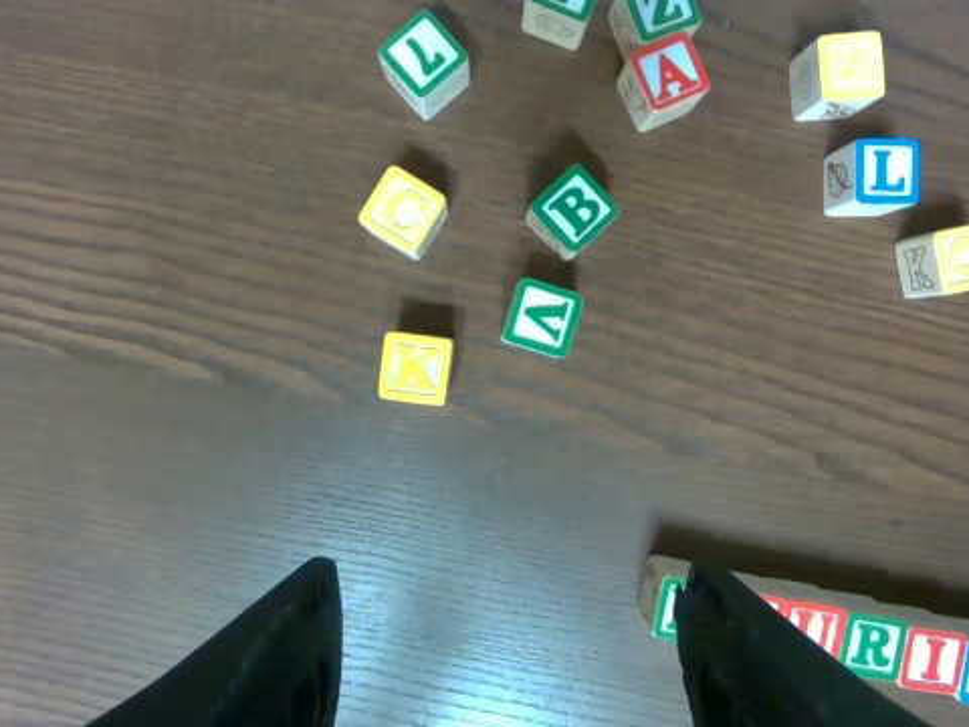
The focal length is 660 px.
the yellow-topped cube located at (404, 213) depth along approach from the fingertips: 22.1 centimeters
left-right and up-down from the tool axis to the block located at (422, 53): 3.6 centimeters left / 6.8 centimeters up
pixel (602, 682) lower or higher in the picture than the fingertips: lower
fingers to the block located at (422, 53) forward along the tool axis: 25.1 centimeters
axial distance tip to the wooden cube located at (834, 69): 25.6 centimeters
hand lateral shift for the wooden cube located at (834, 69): 15.1 centimeters right
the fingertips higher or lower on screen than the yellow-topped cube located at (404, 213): lower
